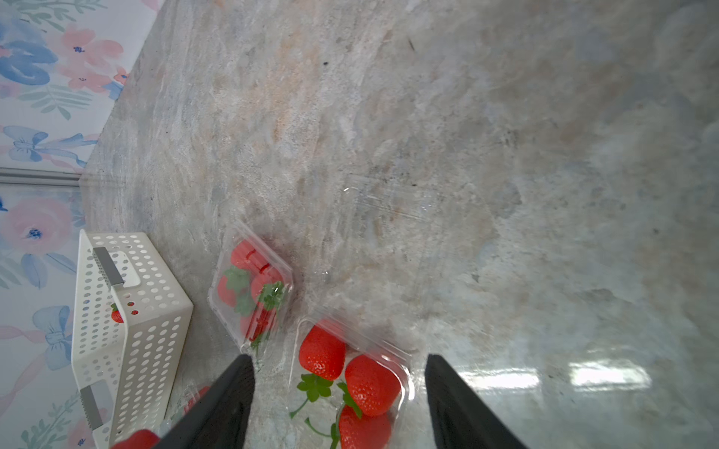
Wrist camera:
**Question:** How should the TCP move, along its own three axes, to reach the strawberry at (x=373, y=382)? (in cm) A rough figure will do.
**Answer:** Right: 2 centimetres, down: 9 centimetres, forward: 5 centimetres

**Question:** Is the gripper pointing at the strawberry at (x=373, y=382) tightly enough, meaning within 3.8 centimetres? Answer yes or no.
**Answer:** No

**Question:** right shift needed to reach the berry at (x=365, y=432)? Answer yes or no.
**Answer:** Yes

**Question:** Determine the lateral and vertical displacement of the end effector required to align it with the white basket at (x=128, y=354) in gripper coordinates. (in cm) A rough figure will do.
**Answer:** Left: 27 centimetres, down: 19 centimetres

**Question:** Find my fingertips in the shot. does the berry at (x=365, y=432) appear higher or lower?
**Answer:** Lower

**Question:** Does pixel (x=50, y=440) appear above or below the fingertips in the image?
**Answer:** Below

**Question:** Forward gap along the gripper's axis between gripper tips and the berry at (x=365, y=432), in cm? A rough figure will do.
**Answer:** Approximately 4 centimetres

